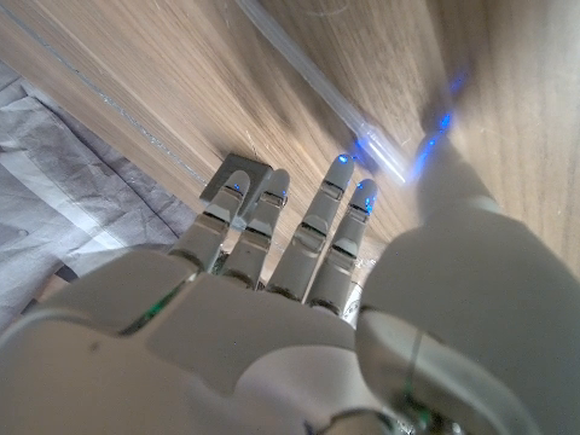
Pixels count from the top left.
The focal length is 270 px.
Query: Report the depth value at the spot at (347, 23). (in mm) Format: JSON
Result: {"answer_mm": 112}
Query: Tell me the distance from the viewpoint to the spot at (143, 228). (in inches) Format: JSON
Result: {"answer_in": 24.5}
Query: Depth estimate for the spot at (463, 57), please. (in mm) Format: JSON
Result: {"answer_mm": 98}
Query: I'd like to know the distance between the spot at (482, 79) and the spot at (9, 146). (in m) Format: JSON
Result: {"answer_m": 0.664}
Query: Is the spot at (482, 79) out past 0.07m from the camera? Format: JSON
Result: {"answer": true}
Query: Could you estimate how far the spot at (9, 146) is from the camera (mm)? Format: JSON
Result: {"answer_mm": 475}
